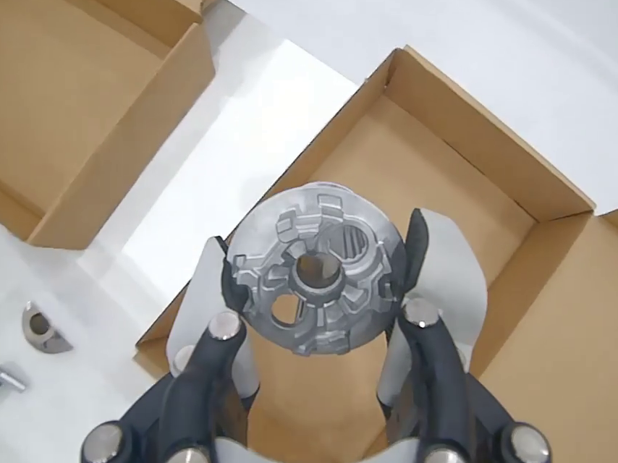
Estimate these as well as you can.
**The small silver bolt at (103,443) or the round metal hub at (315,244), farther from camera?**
the round metal hub

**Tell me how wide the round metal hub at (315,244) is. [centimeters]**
5.0 centimeters

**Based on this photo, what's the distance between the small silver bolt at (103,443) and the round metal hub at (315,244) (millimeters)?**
67 millimeters

